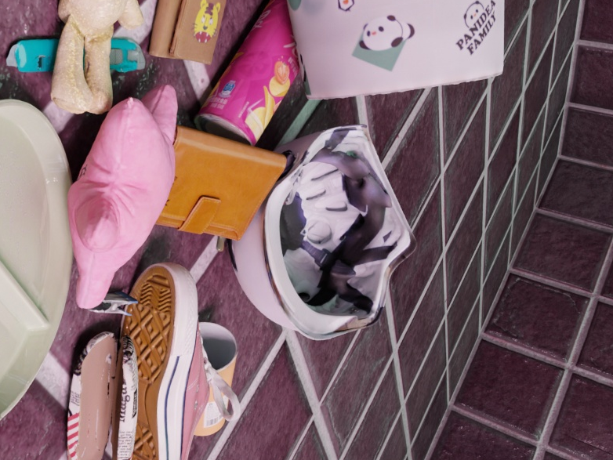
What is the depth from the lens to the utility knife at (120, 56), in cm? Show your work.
Edges: (6, 56), (144, 56)
Physical span across the view: about 11.0 cm
Apparent span = 144 - 6 = 138 px
Focal length: about 720 px
Depth = focal length * physical span / apparent span = 720 * 11.0 / 138 = 57.4 cm
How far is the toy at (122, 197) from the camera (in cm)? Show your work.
Edges: (176, 92), (75, 293)
Physical span across the view: about 18.3 cm
Apparent span = sqrt((176 - 75)^2 + (293 - 92)^2) = 225 px
Depth = focal length * physical span / apparent span = 720 * 18.3 / 225 = 58.6 cm
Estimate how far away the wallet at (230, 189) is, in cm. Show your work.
Edges: (174, 138), (285, 170)
Physical span across the view: about 11.4 cm
Apparent span = sqrt((285 - 174)^2 + (170 - 138)^2) = 116 px
Depth = focal length * physical span / apparent span = 720 * 11.4 / 116 = 70.8 cm
